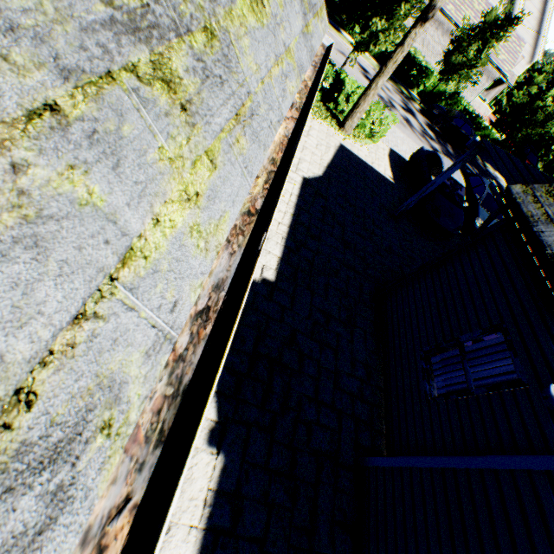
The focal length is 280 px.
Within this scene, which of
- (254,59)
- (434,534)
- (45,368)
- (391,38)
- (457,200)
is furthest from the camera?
(391,38)

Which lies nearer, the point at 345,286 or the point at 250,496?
the point at 250,496

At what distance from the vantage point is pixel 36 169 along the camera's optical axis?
0.56 metres

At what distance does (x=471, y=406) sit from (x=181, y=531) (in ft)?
14.3

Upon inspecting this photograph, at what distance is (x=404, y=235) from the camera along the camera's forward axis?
10102mm

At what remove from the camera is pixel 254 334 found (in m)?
5.00

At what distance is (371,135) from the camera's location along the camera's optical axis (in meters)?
13.3

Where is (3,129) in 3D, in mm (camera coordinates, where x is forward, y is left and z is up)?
(514, 509, 274)

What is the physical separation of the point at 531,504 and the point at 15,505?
4.29m

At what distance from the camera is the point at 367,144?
12766 millimetres

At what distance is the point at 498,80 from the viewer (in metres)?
39.1

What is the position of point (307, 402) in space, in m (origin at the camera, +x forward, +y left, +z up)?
(4.87, -0.54, -2.21)

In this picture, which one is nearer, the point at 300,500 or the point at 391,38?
the point at 300,500

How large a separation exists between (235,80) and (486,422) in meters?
5.19

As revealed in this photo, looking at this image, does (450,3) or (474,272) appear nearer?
(474,272)

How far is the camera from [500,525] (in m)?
2.94

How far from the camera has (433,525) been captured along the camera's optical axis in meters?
3.46

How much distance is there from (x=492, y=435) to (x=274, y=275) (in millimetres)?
4323

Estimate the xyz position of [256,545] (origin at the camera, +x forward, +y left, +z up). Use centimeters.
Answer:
(353, 26, -343)

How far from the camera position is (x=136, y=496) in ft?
2.63

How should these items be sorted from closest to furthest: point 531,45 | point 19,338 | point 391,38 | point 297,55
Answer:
1. point 19,338
2. point 297,55
3. point 391,38
4. point 531,45

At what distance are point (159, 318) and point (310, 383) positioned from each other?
15.6 feet

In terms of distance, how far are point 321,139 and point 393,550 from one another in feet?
36.7
